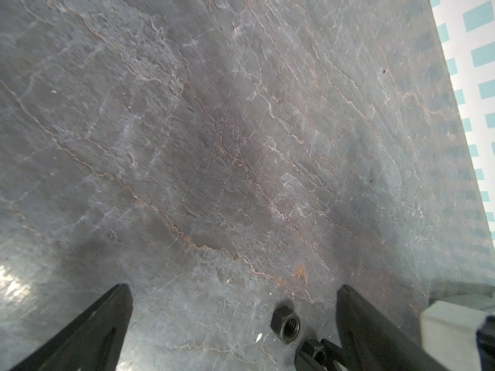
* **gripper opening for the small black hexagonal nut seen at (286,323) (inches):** 0.8
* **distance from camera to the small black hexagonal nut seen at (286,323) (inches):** 6.6
